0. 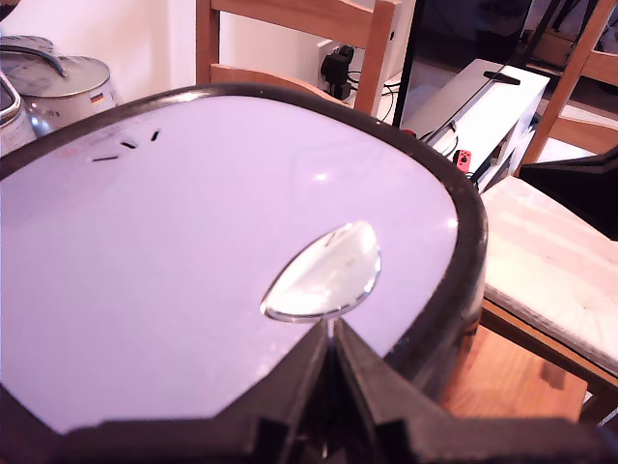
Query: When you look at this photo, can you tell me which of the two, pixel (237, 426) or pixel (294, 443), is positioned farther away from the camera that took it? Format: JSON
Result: {"result": "pixel (294, 443)"}
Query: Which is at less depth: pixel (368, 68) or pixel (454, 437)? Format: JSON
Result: {"result": "pixel (454, 437)"}
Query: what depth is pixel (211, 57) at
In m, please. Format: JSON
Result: {"result_m": 0.745}
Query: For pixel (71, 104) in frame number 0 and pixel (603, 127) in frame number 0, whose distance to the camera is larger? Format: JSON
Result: {"result": "pixel (603, 127) in frame number 0"}
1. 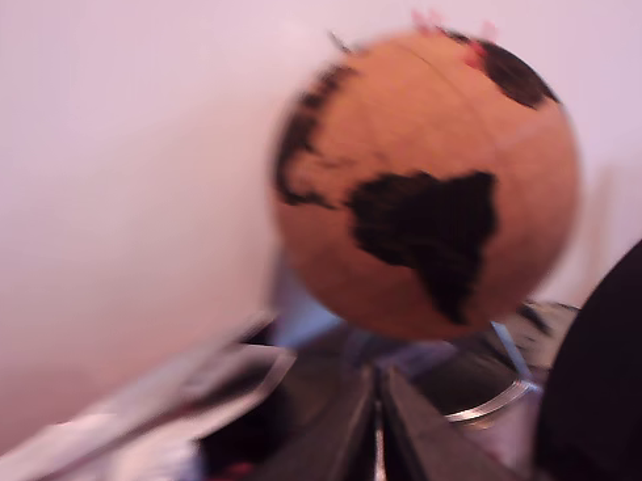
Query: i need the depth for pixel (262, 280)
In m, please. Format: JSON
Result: {"result_m": 0.586}
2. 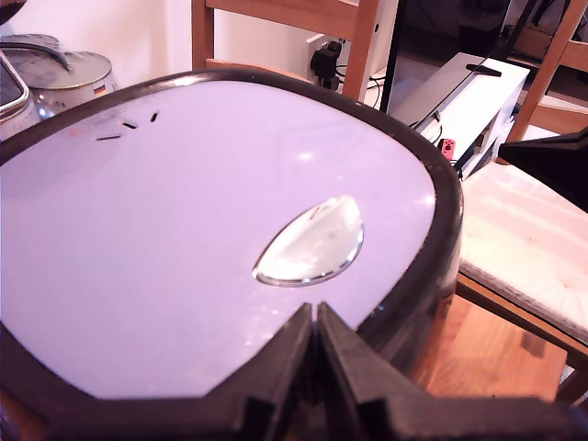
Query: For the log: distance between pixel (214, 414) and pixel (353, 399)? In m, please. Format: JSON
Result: {"result_m": 0.032}
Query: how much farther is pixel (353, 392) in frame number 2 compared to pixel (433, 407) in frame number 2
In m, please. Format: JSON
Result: {"result_m": 0.024}
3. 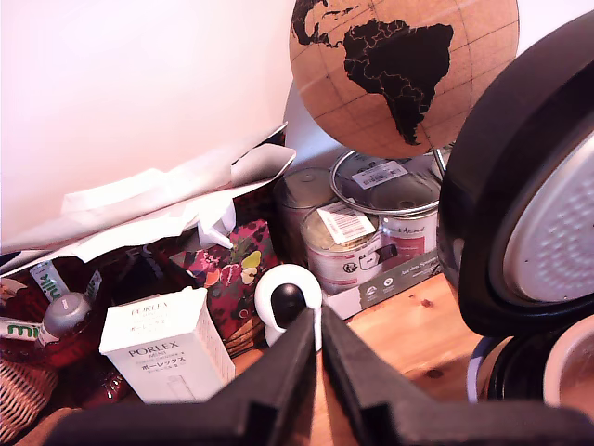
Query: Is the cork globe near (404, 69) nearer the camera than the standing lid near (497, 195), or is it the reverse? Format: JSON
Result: {"result": "standing lid"}
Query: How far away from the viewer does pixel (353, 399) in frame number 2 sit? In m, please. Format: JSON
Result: {"result_m": 0.078}
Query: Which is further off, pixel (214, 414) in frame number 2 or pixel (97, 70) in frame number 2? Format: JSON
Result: {"result": "pixel (97, 70) in frame number 2"}
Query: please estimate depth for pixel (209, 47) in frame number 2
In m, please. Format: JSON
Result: {"result_m": 0.756}
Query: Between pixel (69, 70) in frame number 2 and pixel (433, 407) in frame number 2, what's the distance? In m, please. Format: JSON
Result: {"result_m": 0.498}
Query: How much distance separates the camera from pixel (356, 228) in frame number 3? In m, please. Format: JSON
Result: {"result_m": 0.523}
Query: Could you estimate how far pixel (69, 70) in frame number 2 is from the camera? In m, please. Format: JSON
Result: {"result_m": 0.441}
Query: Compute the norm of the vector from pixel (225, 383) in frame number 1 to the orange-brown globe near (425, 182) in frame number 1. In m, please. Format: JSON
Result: {"result_m": 0.224}
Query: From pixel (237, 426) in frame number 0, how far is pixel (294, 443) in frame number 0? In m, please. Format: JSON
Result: {"result_m": 0.026}
